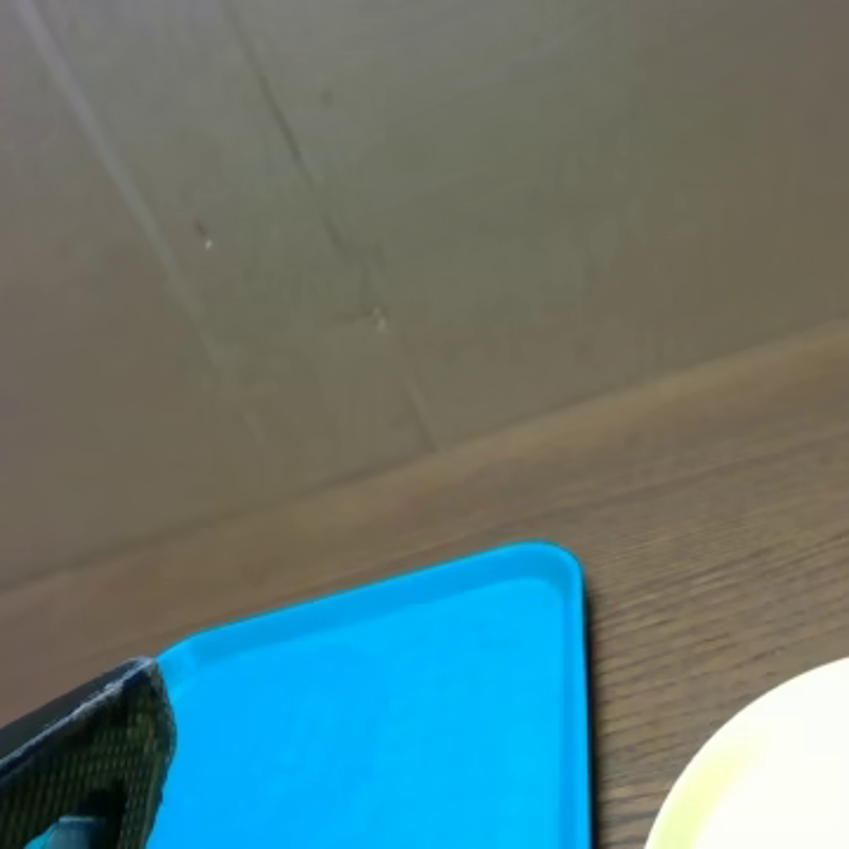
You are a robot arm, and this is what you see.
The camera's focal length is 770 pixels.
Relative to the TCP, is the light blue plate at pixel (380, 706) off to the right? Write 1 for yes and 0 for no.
0

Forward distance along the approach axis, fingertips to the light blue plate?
21.9 centimeters

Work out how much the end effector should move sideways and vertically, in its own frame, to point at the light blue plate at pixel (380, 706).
7.9 centimeters to the left, then 22.0 centimeters down

